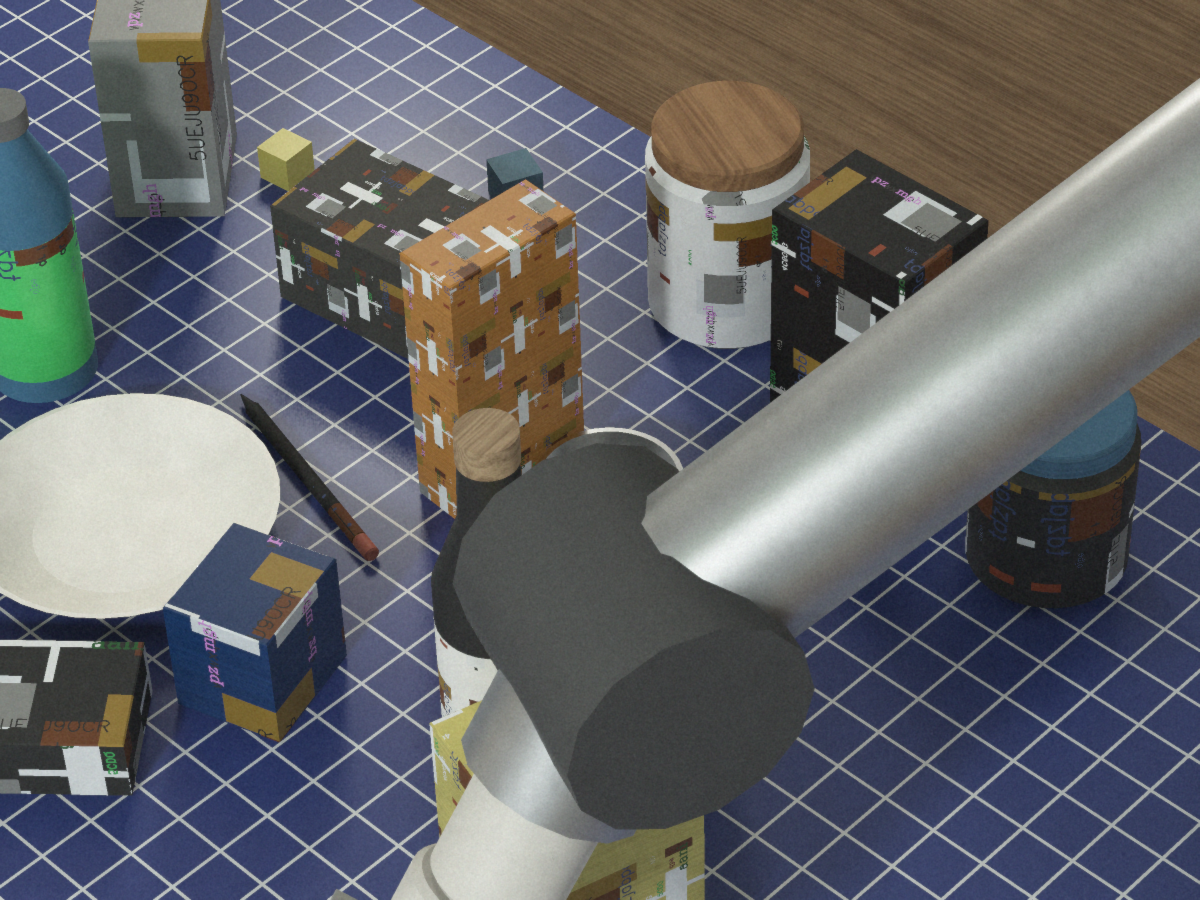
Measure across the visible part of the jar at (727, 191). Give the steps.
Actual size ≈ 14.7 cm
Edges: (727, 81), (727, 348)
Size in the image = 348 − 81 = 267 px
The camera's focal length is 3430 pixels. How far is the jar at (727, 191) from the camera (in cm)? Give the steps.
Distance = focal length × actual size ÷ size in the image = 3430 × 14.7 ÷ 267 = 188.8 cm
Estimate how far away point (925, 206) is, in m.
1.739
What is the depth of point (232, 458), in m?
1.827
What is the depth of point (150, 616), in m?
1.765
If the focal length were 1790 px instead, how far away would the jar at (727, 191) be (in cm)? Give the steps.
Distance = focal length × actual size ÷ size in the image = 1790 × 14.7 ÷ 267 = 98.6 cm
